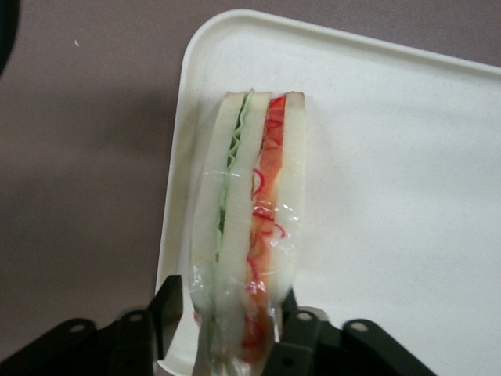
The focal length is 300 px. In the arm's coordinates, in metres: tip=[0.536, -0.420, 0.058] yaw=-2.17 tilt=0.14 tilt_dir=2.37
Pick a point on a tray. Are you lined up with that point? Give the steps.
Tray: at (401, 254)
Where the gripper would land: (230, 289)
Gap right in the image ≈ 0.117 m
Gap up in the image ≈ -0.008 m (measured parallel to the ground, though from here the point appears above the landing spot)
Image right, in the arm's axes = (cos(yaw), sin(yaw)) = (cos(-2.17), sin(-2.17)) = (-0.564, -0.826)
Image up, in the arm's axes = (-sin(yaw), cos(yaw)) = (0.826, -0.564)
Move = gap right · image right + gap up · image up = 0.117 · (-0.564, -0.826) + (-0.008) · (0.826, -0.564) = (-0.073, -0.092) m
Target = tip + move = (0.536, -0.420) + (-0.073, -0.092) = (0.463, -0.512) m
Distance to move = √((-0.073)² + (-0.092)²) = 0.117 m
Lined up (within 0.02 m)? 0.117 ≥ 0.02, so no
